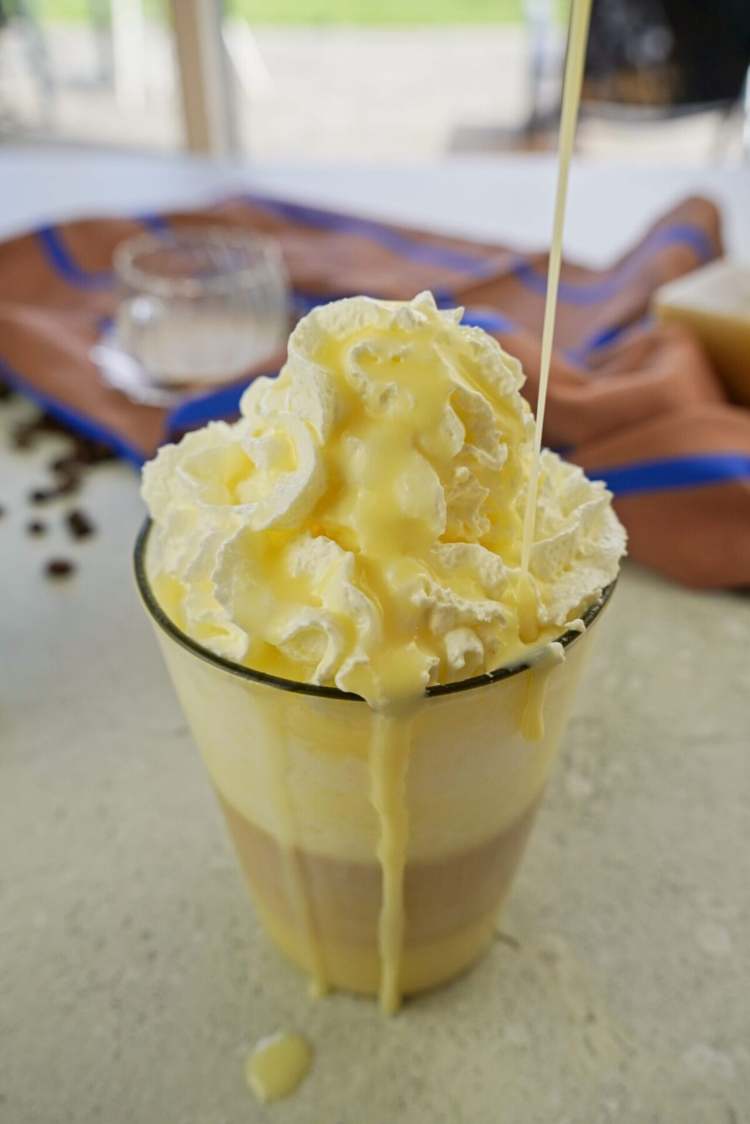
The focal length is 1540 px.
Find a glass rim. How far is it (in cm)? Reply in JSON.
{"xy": [316, 688], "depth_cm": 27.5}
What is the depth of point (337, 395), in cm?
29.1
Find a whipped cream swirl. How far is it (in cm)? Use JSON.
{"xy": [375, 509], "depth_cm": 28.5}
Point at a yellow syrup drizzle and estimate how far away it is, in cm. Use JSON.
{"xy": [390, 841], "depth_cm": 30.1}
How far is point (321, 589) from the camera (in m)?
0.284
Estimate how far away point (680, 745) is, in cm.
41.8
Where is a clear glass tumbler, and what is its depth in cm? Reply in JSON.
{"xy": [334, 813], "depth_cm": 29.9}
